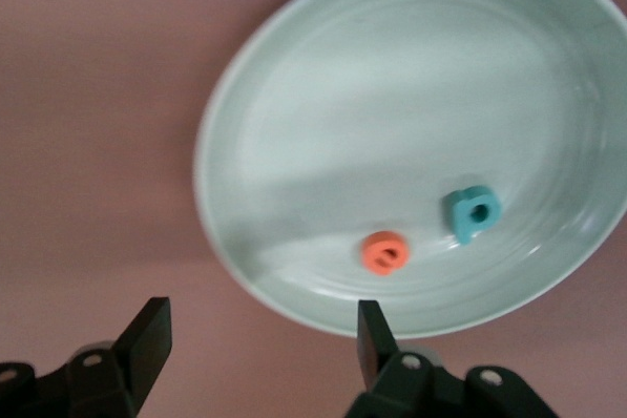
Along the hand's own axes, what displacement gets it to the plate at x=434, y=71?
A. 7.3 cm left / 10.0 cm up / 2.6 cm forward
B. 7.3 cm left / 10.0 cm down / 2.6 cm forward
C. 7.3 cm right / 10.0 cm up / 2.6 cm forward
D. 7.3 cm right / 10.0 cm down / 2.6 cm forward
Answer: C. 7.3 cm right / 10.0 cm up / 2.6 cm forward
